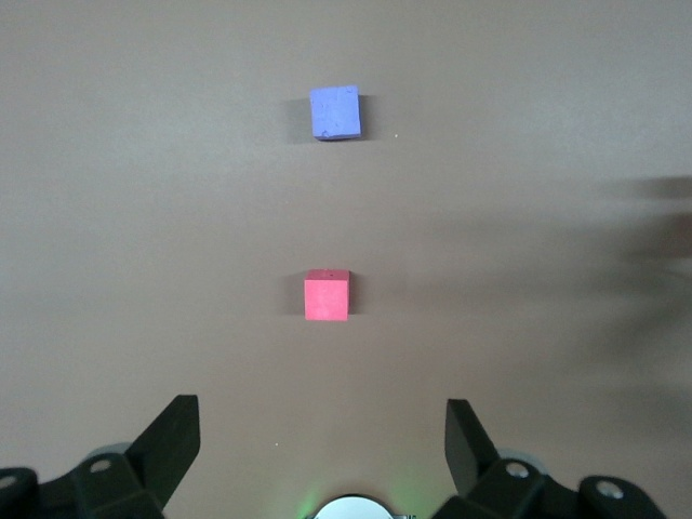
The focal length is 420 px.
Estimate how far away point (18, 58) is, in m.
0.581
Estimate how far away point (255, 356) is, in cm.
66.6
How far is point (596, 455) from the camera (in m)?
0.688
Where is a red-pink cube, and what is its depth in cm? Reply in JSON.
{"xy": [328, 295], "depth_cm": 58.2}
